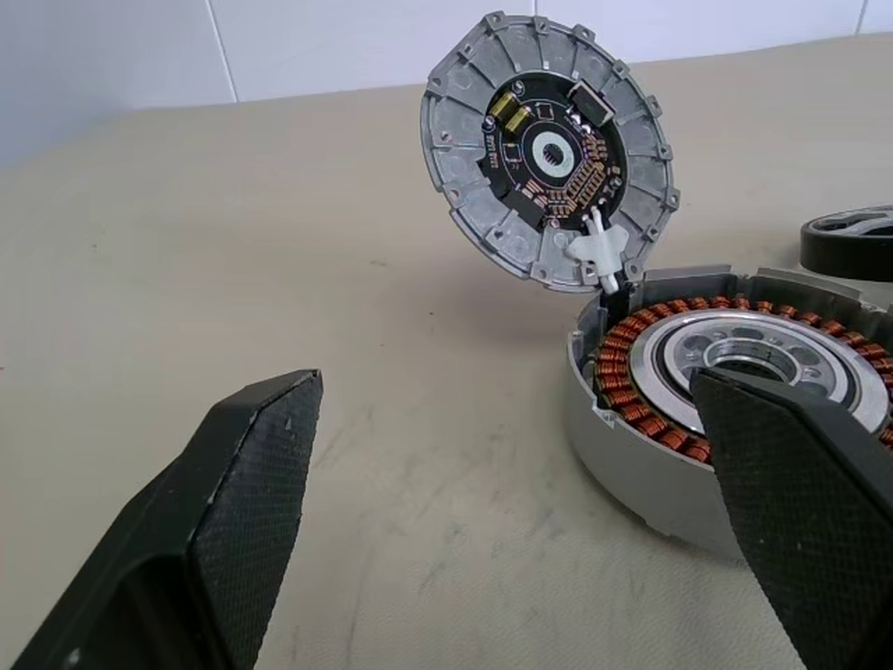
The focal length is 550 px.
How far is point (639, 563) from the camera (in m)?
0.123
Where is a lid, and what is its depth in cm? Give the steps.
Pixel: (547, 150)
Edges: (449, 54), (647, 253)
Apparent size = sqrt((647 - 449)^2 + (253 - 54)^2) = 281 px
True size: about 8.7 cm
Depth = focal length * true size / apparent size = 550 * 8.7 / 281 = 17.0 cm
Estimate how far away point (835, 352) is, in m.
0.141
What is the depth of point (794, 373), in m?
0.136
